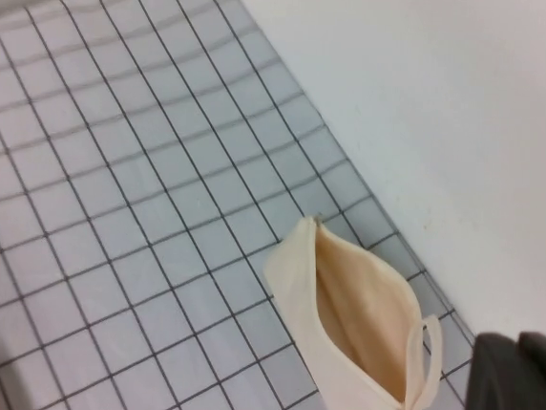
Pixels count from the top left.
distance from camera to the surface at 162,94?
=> 67.3 centimetres, roughly.
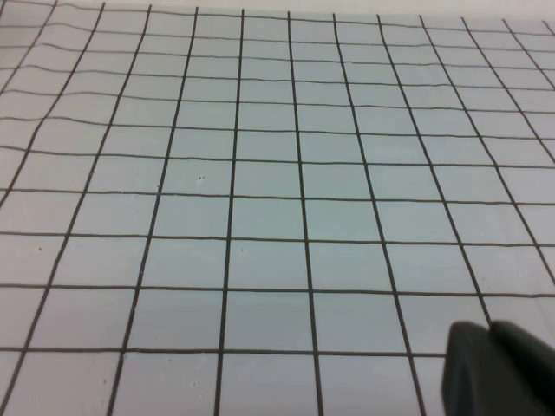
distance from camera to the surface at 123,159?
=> 39.1 centimetres, roughly.
